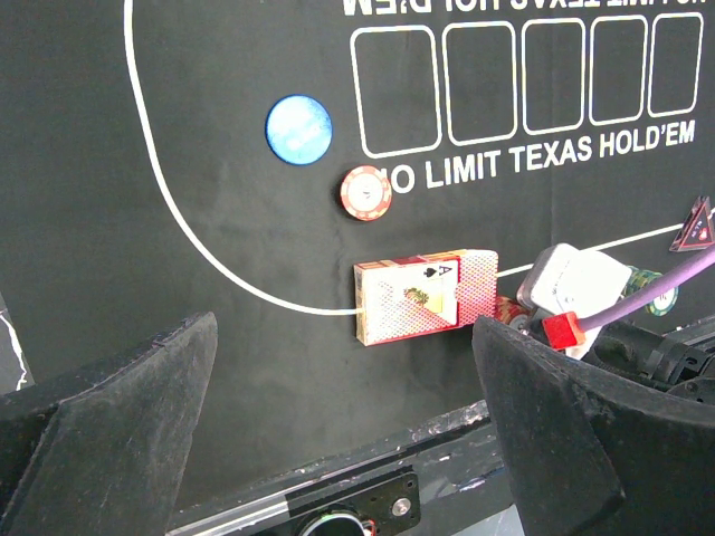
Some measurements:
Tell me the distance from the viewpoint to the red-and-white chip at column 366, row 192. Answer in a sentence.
The camera sees the red-and-white chip at column 366, row 192 at a depth of 33.8 cm.
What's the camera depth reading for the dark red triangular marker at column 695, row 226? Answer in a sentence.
The estimated depth of the dark red triangular marker at column 695, row 226 from the camera is 49.9 cm.
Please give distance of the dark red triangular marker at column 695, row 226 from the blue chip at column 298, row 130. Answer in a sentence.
Measured point to point, the dark red triangular marker at column 695, row 226 and the blue chip at column 298, row 130 are 47.6 cm apart.
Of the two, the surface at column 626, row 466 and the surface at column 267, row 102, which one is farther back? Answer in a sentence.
Looking at the surface at column 626, row 466 and the surface at column 267, row 102, the one further back is the surface at column 267, row 102.
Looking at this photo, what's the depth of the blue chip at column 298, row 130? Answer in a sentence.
In camera coordinates, the blue chip at column 298, row 130 has a depth of 31.7 cm.
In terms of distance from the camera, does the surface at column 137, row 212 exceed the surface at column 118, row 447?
Yes
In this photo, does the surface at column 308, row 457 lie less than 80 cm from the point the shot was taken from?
Yes
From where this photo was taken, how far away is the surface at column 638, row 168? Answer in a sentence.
In this image, the depth of the surface at column 638, row 168 is roughly 45.3 cm.
